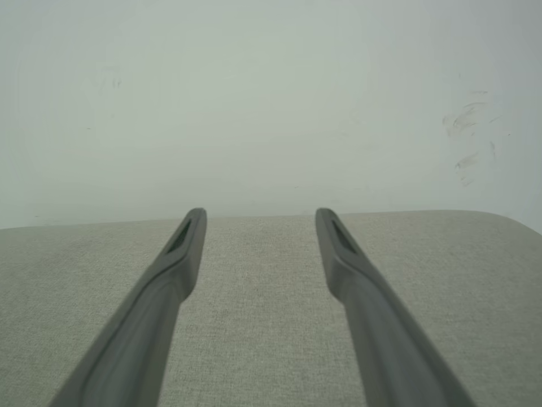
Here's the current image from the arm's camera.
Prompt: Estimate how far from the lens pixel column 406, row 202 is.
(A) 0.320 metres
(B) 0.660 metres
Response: B

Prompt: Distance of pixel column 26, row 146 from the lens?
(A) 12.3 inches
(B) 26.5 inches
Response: B

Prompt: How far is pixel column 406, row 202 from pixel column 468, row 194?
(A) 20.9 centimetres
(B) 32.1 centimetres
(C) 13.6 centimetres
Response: C

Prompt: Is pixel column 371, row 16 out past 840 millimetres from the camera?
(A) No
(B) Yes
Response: A

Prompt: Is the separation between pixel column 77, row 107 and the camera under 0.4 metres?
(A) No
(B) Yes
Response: A

